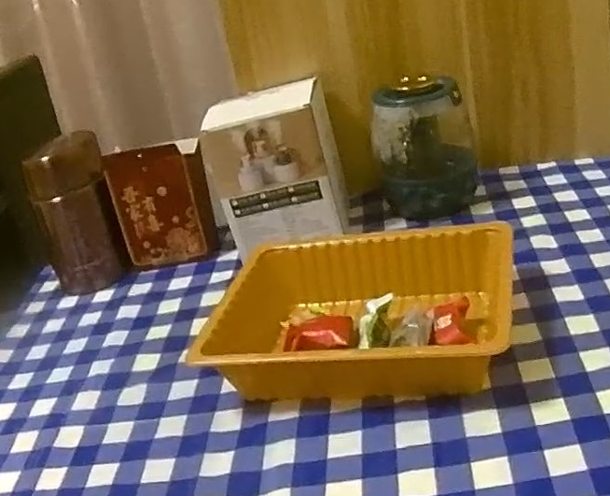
<question>From where this photo was taken, how far away is point x=264, y=416? No need to be exact.</question>
<answer>about 601mm</answer>
<question>What's the length of the vector from point x=264, y=416 to point x=487, y=219? No need to be exact.</question>
<answer>about 390mm</answer>
<question>Range to point x=146, y=121? No need to be exact.</question>
<answer>about 1865mm</answer>
<question>Give me the depth of point x=39, y=206. No need to be exact.</question>
<answer>about 872mm</answer>
<question>How far off is point x=179, y=411 from whoever took this picture? No need to be exact.</question>
<answer>about 638mm</answer>
<question>What is the distance between point x=335, y=35 and point x=146, y=121, measured point to point? No need to be exact.</question>
<answer>about 1091mm</answer>
<question>i need the depth for point x=335, y=35
No need to be exact.</question>
<answer>about 882mm</answer>
